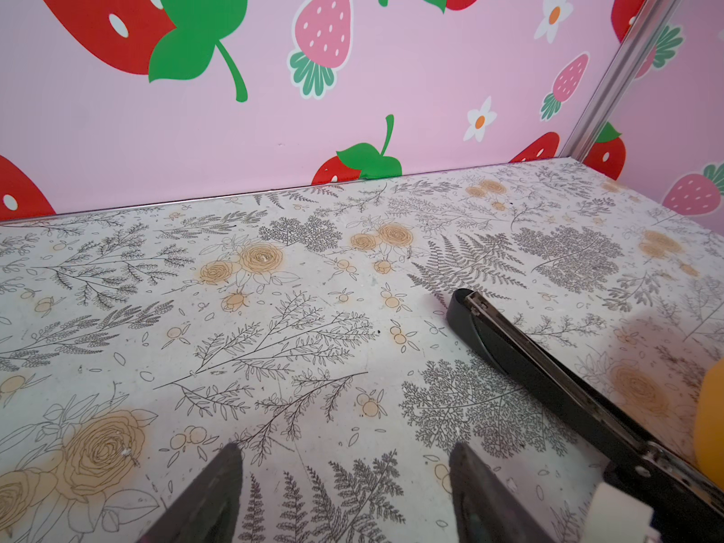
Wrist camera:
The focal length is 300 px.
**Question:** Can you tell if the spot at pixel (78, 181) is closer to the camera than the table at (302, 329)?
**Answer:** no

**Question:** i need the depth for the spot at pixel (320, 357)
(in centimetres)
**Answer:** Estimated at 21.9 centimetres.

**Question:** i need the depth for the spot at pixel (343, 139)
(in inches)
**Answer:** 16.4 inches, roughly.

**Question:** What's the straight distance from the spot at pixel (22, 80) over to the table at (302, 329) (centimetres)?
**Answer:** It's about 30.9 centimetres.

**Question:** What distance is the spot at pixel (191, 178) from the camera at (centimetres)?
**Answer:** It's about 35.4 centimetres away.

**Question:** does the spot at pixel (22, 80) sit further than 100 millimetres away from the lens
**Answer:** yes

